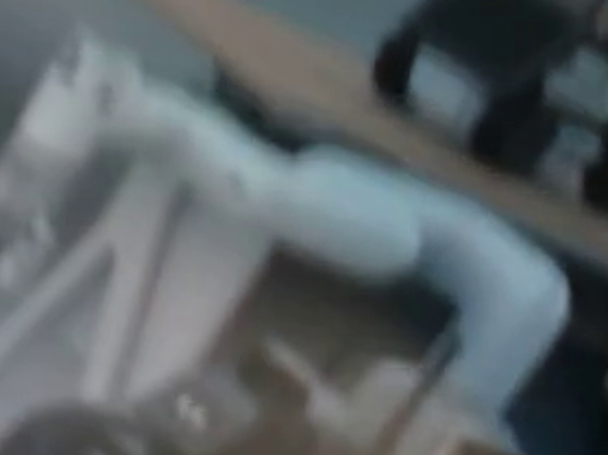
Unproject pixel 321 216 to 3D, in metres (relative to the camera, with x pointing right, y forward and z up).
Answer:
(0.002, 0.126, 0.001)

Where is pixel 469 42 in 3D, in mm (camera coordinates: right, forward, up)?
(15, 124, 17)

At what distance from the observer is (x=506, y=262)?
12.7cm

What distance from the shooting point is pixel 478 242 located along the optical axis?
12.7 centimetres

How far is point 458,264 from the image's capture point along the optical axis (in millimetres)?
127

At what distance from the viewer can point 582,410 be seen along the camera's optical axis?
129 mm

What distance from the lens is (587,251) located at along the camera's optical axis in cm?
12.6

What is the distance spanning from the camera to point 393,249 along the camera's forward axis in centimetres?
12.7

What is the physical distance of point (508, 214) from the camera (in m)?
0.127

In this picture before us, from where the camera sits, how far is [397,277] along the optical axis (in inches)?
5.00

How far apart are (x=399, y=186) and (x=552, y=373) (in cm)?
2.2

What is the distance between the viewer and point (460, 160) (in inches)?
4.96

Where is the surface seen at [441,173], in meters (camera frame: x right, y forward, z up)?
(0.013, 0.126, 0.005)
